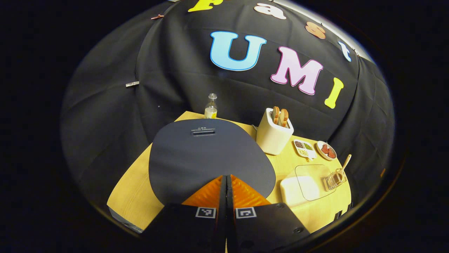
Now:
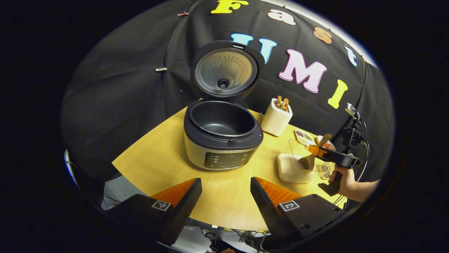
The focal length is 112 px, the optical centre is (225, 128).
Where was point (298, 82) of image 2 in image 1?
[293, 84]
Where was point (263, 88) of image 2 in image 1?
[253, 95]
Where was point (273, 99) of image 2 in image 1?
[267, 110]
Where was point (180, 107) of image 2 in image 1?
[161, 125]
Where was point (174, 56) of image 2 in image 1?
[146, 67]
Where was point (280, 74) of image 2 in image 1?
[273, 77]
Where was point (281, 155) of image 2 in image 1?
[284, 181]
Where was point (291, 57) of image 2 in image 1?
[284, 55]
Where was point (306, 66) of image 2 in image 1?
[301, 66]
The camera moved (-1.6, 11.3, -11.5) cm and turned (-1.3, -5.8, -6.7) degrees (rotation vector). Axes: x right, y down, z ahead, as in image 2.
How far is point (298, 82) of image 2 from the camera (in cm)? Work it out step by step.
In image 1: (293, 84)
Lens distortion: too large to triangulate
Depth ≈ 61.4 cm
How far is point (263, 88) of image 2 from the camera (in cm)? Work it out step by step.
In image 1: (253, 95)
Lens distortion: too large to triangulate
Depth ≈ 72.3 cm
